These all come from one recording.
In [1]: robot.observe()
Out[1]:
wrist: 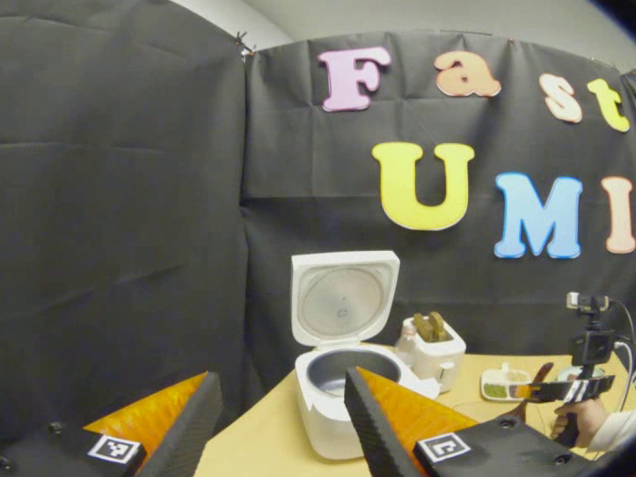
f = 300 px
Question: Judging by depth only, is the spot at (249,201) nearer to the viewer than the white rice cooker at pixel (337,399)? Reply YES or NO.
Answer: NO

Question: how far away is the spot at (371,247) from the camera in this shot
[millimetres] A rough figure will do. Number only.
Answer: 1020

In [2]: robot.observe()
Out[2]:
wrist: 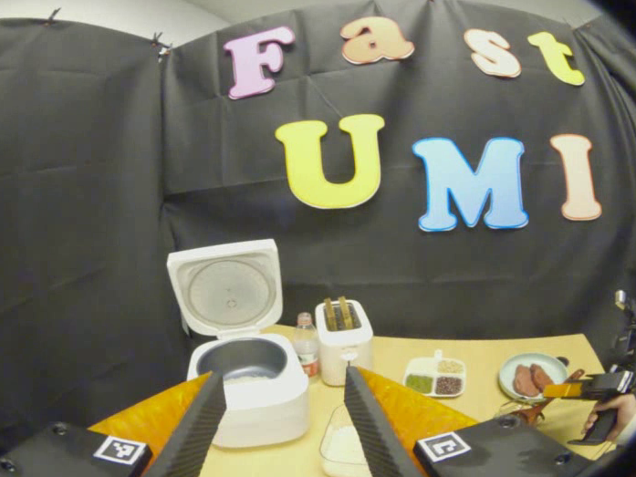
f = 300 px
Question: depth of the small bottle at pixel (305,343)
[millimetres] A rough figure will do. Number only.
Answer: 678

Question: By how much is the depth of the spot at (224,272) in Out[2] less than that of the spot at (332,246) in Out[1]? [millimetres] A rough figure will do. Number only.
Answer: 428

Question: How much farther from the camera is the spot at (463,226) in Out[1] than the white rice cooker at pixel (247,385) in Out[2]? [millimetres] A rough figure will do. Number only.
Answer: 447

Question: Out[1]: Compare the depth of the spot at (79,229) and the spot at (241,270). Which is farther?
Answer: spot at (241,270)

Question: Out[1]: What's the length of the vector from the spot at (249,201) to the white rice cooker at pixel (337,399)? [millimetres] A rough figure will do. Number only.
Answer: 911

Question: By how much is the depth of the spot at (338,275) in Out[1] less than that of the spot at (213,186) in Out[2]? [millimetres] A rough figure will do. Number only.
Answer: 369

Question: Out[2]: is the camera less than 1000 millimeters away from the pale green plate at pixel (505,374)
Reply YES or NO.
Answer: YES

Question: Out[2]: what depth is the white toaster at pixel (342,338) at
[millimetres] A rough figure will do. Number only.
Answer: 653

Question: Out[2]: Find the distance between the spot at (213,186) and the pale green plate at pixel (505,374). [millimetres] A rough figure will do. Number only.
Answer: 1173

